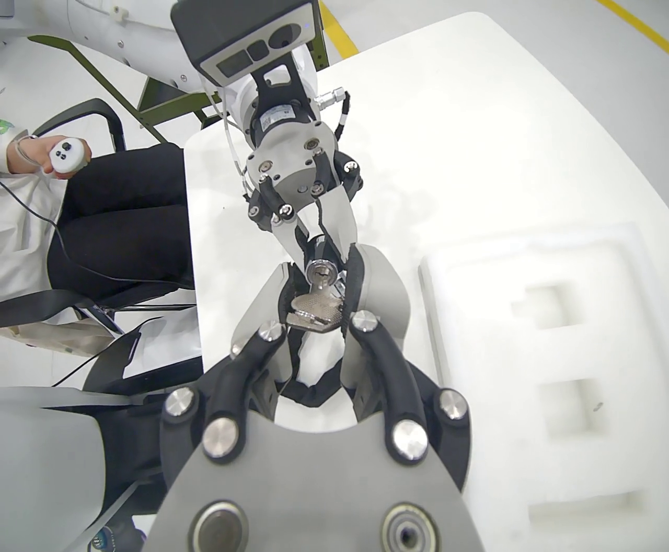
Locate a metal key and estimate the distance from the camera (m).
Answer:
(313, 310), 0.115 m

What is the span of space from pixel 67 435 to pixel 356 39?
6.672 ft

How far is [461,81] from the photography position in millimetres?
363

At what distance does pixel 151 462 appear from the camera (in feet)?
1.832

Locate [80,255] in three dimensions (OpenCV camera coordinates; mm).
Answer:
(-508, -24, 496)

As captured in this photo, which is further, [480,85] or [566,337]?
[480,85]

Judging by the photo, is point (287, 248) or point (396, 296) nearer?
point (396, 296)

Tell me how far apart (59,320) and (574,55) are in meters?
2.247

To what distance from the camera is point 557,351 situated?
21.3 cm

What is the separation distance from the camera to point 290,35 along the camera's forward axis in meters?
0.126

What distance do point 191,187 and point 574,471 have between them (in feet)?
1.994

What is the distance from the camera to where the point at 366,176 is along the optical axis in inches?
13.99

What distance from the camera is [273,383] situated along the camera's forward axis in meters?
0.084

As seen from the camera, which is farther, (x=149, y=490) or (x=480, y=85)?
(x=149, y=490)

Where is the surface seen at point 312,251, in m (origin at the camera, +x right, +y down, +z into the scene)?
(-0.008, -0.010, 0.169)

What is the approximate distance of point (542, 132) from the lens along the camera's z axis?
30.8 cm

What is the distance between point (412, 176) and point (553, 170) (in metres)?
0.176

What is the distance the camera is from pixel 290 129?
7.93 inches
